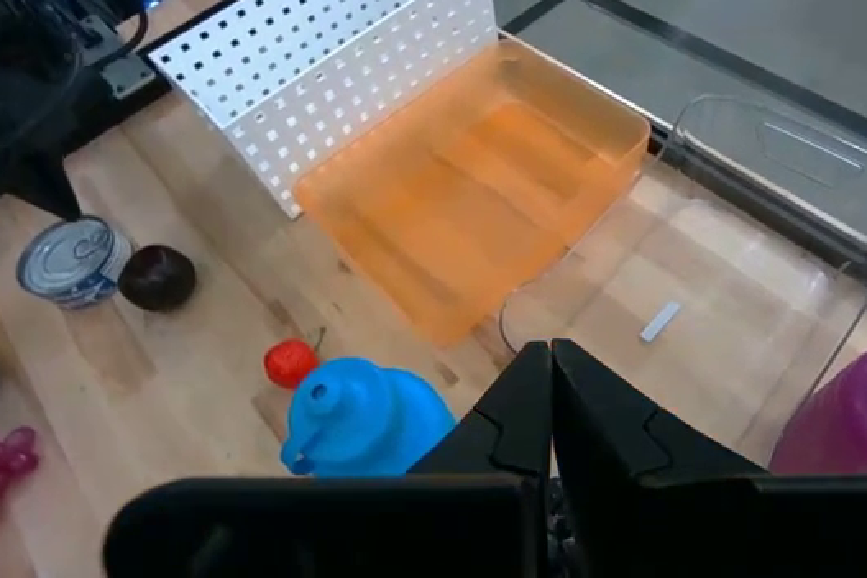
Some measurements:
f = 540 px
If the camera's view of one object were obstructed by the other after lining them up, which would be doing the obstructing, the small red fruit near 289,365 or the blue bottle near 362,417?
the blue bottle
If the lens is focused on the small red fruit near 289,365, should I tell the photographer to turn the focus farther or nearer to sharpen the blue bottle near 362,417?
nearer
